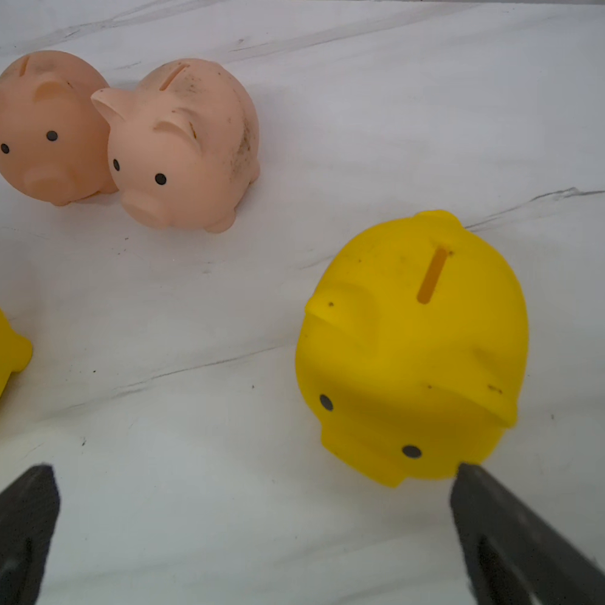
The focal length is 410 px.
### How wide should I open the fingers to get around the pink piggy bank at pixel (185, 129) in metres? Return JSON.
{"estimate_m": 0.103}

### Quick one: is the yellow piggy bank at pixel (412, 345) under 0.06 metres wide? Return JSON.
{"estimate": false}

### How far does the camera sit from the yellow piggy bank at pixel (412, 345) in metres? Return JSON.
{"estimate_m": 0.151}

